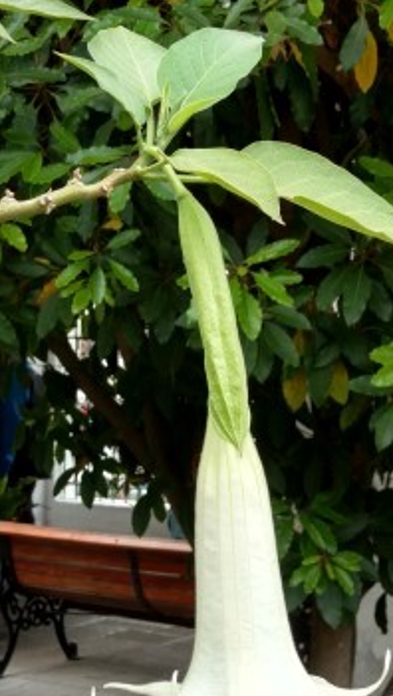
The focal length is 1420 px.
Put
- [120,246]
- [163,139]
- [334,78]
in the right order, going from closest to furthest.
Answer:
[163,139], [120,246], [334,78]

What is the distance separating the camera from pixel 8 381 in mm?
3200

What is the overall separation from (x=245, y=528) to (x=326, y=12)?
6.97 feet

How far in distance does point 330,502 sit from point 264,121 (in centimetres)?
80

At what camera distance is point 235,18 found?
2270 mm

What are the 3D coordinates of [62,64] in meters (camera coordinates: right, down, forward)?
(-0.25, -0.52, 2.64)

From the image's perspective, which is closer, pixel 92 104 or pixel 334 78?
pixel 92 104

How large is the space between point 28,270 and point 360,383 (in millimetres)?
625

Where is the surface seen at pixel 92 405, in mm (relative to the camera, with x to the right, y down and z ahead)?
(-271, 150, 3679)

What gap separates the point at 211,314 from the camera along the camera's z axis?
72 centimetres

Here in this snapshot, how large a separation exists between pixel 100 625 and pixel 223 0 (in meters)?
6.72

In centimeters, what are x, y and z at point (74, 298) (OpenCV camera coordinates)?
(-20, -8, 233)

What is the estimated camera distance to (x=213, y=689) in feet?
2.74

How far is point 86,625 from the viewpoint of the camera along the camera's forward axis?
8.66 metres

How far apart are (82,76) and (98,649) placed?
576 centimetres

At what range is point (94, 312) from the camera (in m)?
2.56

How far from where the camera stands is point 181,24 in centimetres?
232

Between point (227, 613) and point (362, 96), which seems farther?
point (362, 96)

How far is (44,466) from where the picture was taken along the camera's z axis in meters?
3.38

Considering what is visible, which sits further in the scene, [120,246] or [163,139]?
[120,246]

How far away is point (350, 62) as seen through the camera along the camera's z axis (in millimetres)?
2412

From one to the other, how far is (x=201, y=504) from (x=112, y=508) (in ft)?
30.2

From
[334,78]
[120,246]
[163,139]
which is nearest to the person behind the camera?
[163,139]
